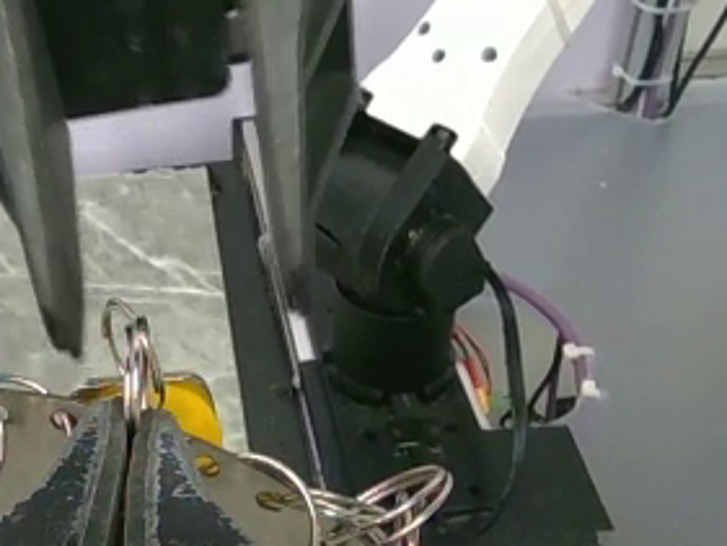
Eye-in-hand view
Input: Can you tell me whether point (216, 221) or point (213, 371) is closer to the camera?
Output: It's point (213, 371).
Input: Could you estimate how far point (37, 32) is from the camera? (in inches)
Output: The depth is 7.2 inches.
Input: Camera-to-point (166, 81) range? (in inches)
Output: Point (166, 81) sits about 8.6 inches away.
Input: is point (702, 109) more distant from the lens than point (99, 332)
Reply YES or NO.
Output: YES
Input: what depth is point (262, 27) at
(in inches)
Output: Close to 6.7 inches.
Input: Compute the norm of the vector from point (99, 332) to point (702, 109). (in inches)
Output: Around 18.8 inches, point to point.
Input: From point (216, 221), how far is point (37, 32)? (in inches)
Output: ~19.5 inches
